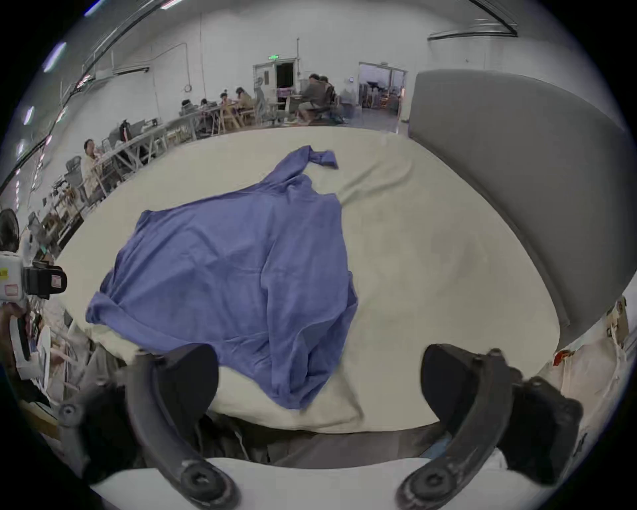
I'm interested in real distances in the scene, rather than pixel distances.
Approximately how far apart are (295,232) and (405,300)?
0.215 m

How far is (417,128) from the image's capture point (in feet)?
3.047

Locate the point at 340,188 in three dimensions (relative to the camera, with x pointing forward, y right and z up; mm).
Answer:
(468, 57, 173)

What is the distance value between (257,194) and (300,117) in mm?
4348

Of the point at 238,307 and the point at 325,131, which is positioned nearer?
the point at 238,307

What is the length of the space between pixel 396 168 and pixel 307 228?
470mm

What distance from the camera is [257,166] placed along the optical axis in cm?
59.4

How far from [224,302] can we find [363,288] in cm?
20.2

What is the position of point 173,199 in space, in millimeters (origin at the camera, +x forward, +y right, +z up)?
(473, -469, 180)

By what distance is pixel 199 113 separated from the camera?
3.111 meters

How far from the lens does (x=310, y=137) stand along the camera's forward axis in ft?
2.885

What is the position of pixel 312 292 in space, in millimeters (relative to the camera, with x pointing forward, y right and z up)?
(252, -9, -50)

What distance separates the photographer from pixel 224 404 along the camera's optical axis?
156 millimetres

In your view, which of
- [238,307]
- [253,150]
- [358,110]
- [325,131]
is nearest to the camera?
[238,307]

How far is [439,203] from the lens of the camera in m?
0.444

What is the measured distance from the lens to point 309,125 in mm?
3570

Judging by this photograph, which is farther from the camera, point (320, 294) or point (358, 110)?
point (358, 110)

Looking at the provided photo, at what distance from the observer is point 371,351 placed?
0.206 meters

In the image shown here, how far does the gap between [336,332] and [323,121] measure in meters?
4.758

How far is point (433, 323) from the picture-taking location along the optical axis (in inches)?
8.83

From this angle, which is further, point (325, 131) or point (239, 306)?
point (325, 131)

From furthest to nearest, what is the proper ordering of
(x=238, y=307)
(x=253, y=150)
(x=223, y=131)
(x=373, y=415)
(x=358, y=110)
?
(x=358, y=110)
(x=223, y=131)
(x=253, y=150)
(x=238, y=307)
(x=373, y=415)

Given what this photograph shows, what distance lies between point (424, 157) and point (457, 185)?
0.924 ft
